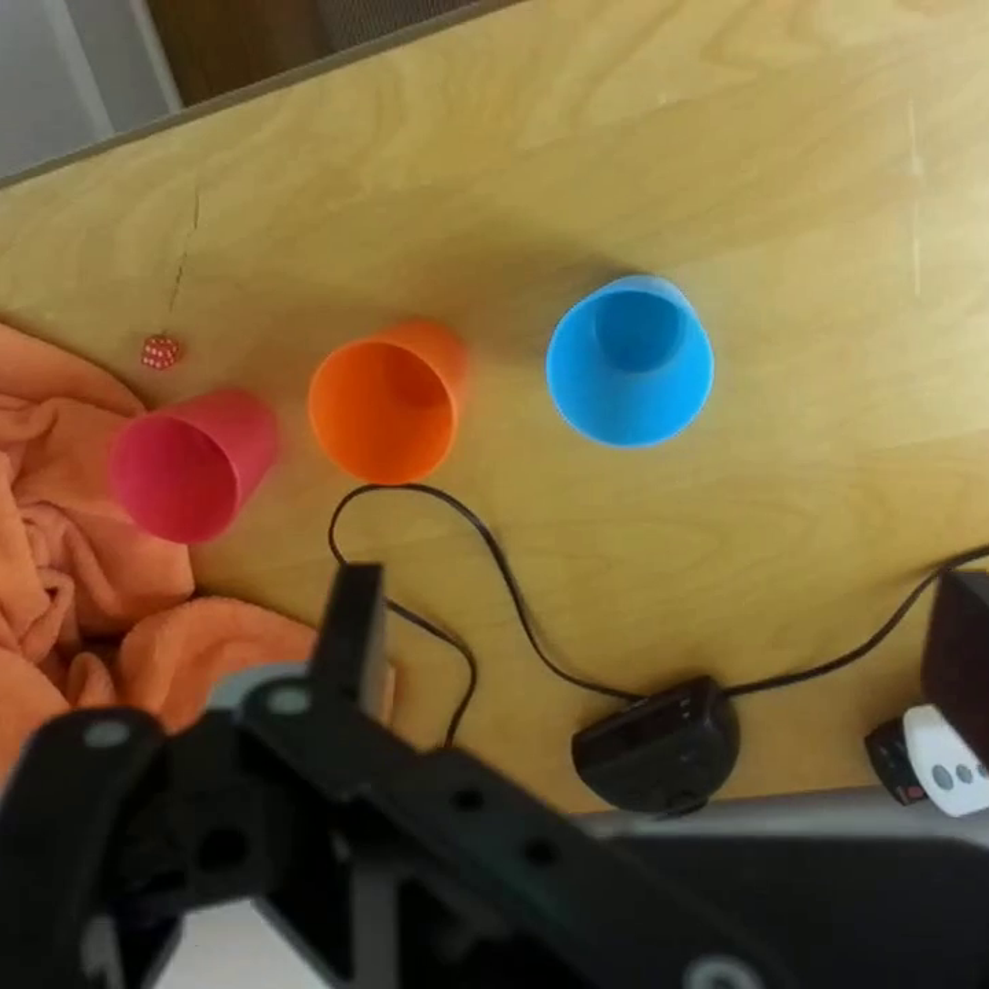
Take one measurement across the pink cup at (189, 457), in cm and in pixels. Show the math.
Physical size ≈ 9.6 cm
Endpoints: (140, 526), (237, 390)
Size in the image = √((237 − 140)² + (526 − 390)²) = 167 px
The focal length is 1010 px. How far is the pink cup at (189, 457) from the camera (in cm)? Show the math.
Distance = focal length × physical size / size in the image = 1010 × 9.6 / 167 = 58.1 cm
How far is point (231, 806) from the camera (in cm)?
11.2
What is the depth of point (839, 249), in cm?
50.3
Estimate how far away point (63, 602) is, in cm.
63.5
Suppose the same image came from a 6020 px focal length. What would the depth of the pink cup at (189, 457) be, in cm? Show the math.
Distance = focal length × physical size / size in the image = 6020 × 9.6 / 167 = 346.1 cm
